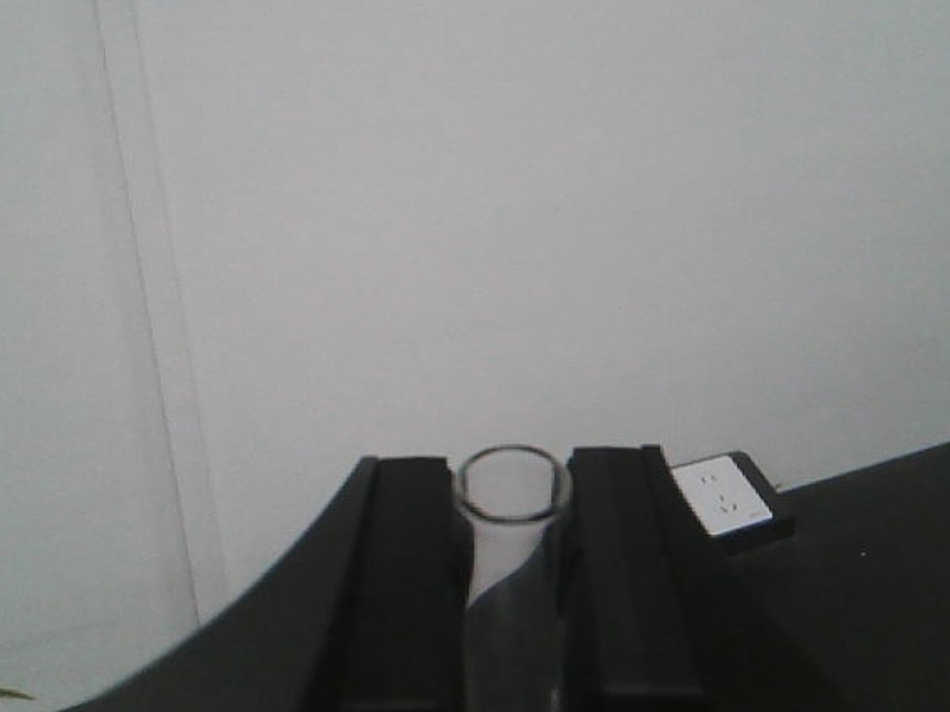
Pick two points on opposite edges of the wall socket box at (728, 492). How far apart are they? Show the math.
Physical size ≈ 10.2 cm
Endpoints: (707, 459), (761, 543)
Apparent size = √((761 − 707)² + (543 − 459)²) = 100 px
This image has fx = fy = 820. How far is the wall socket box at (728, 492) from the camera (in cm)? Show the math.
Depth = focal length × physical size ÷ apparent size = 820 × 10.2 ÷ 100 = 83.6 cm
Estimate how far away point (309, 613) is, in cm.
8.1
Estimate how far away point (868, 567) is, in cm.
81.1
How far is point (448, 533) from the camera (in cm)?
10.1
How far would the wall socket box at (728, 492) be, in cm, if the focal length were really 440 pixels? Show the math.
Depth = focal length × physical size ÷ apparent size = 440 × 10.2 ÷ 100 = 44.9 cm
